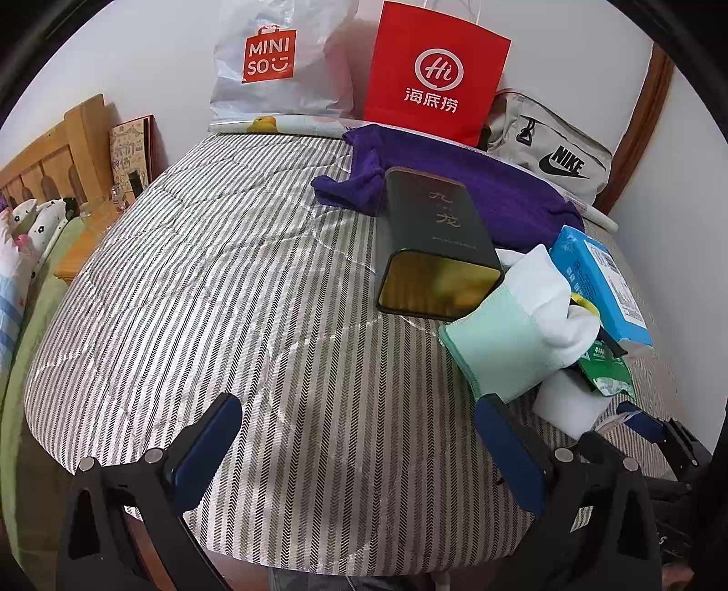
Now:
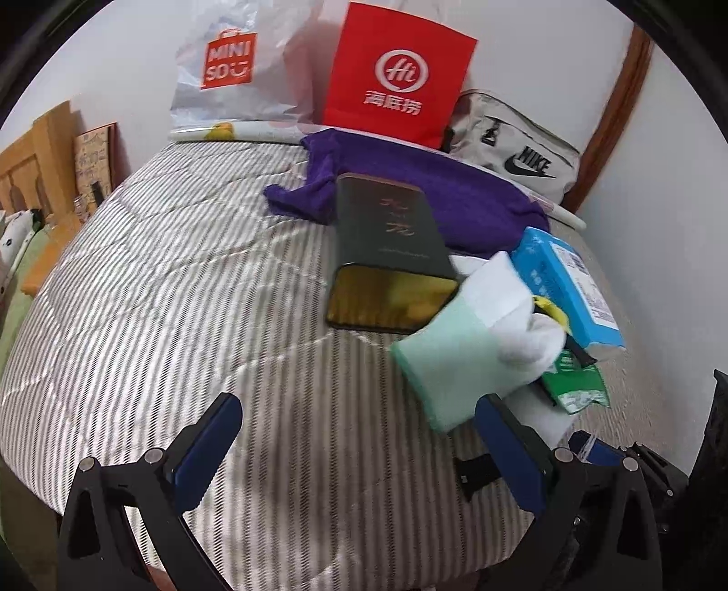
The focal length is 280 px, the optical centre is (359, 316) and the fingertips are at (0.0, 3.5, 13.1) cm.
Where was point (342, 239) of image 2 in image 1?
[394, 228]
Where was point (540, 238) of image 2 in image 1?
[575, 237]
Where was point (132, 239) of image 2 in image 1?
[179, 223]
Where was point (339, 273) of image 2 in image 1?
[394, 258]
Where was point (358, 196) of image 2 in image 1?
[407, 188]
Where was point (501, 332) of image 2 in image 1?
[542, 318]
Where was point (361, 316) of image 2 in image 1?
[410, 301]
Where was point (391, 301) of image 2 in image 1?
[439, 288]
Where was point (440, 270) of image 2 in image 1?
[486, 259]
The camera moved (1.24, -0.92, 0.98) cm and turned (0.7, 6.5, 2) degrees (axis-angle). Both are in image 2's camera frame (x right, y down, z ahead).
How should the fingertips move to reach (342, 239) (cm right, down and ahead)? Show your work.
Match in image 1: (394, 228)
Lens distortion: too large to triangulate
Estimated depth ≈ 16.5 cm
Right of the camera = (x - centre x) × depth / focal length = (342 - 359) × 16.5 / 280 = -1.0 cm
Down from the camera = (y - centre y) × depth / focal length = (239 - 316) × 16.5 / 280 = -4.5 cm
Offset = (right, down, depth) - fingertips = (-1.0, -4.5, 16.5) - (0.0, 3.5, 13.1) = (-1.0, -8.0, 3.4) cm
Between the fingers? no
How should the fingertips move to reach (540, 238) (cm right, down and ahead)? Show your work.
Match in image 1: (575, 237)
Lens distortion: too large to triangulate
Estimated depth ≈ 25.6 cm
Right of the camera ≈ 20.2 cm
Down from the camera ≈ -8.6 cm
Offset = (right, down, depth) - fingertips = (20.2, -8.6, 25.6) - (0.0, 3.5, 13.1) = (20.2, -12.1, 12.5) cm
Between the fingers? no
